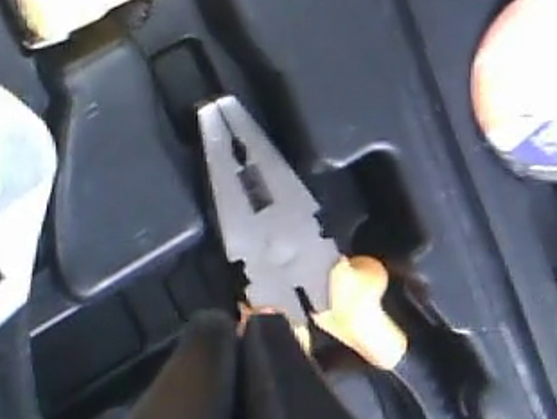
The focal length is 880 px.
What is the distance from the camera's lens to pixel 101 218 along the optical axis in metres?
0.194

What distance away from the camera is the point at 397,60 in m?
0.215

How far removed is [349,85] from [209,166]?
0.127ft

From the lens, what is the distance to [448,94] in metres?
0.225

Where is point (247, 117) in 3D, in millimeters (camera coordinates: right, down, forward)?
(-7, -21, 206)

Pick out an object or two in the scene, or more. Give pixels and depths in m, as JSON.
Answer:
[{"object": "orange-handled pliers", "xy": [263, 213], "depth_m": 0.213}]

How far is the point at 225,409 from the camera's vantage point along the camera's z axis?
91 millimetres

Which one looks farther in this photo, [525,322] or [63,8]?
[525,322]

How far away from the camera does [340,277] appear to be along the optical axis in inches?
8.90

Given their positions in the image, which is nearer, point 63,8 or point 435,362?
point 63,8

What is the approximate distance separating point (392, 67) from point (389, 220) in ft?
0.134

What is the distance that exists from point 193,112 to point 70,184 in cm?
3.4

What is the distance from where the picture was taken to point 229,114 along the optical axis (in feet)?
0.670

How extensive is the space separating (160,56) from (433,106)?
71 millimetres

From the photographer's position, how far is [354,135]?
21.4cm

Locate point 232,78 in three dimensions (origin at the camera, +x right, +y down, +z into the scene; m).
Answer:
(-0.011, -0.031, 0.206)

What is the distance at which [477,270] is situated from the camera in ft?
0.791
